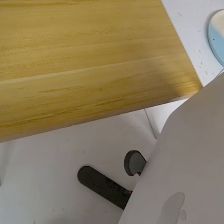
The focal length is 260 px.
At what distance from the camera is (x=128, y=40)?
13.49 inches

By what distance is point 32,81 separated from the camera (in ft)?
0.940

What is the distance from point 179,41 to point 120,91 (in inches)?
5.02

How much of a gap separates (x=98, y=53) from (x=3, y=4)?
0.122 meters

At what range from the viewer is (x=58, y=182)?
0.407 metres

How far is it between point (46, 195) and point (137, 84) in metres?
0.214

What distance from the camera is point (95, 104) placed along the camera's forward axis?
292mm

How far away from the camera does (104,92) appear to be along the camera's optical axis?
11.83 inches

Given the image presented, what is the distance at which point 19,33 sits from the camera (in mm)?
309

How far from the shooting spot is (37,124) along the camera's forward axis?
26.8 cm

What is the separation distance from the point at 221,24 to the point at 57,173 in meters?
0.539

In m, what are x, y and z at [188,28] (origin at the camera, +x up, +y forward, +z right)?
(0.190, 0.640, 0.191)

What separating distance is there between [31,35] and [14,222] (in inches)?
9.47

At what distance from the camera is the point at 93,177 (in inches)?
16.49

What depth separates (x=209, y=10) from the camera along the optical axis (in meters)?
0.693

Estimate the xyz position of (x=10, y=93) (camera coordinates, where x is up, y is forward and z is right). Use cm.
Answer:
(1.6, 27.6, -10.3)

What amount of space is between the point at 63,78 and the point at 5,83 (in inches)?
2.34

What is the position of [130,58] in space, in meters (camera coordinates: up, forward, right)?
(0.063, 0.330, 0.025)
